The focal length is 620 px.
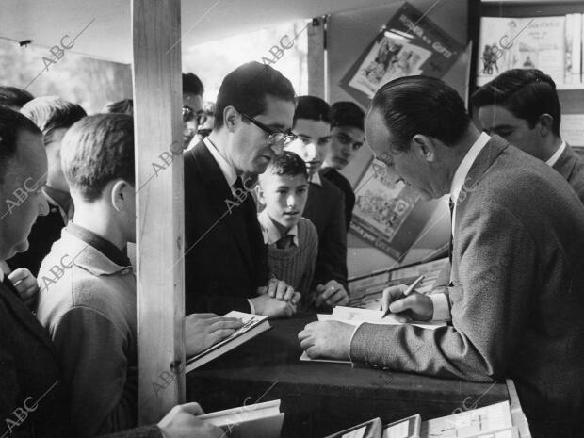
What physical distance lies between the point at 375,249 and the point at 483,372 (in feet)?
9.77

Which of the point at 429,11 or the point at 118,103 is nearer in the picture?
the point at 118,103

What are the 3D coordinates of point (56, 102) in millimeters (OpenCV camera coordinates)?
(-867, -429, 2277)

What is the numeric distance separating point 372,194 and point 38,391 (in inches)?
131

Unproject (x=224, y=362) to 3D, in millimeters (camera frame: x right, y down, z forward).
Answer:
(-164, 349, 1512)

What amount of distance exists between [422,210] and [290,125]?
7.45ft

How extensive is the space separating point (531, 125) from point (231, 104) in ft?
4.10

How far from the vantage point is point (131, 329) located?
142 cm

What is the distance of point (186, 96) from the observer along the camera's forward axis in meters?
3.20

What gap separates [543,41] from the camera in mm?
3730

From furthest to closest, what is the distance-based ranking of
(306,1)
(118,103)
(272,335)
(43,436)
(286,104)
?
(306,1)
(118,103)
(286,104)
(272,335)
(43,436)

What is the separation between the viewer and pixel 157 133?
4.10 feet

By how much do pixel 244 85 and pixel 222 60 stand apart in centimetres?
204

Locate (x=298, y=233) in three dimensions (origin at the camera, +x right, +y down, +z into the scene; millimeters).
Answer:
(28, 65, 2869)

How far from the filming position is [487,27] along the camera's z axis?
12.6 feet

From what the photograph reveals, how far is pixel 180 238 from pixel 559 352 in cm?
88

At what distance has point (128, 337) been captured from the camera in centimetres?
141

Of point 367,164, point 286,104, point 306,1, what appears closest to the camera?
point 286,104

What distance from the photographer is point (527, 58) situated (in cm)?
376

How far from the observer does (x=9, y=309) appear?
1192mm

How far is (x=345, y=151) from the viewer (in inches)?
147

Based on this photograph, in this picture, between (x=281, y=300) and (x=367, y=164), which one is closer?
(x=281, y=300)
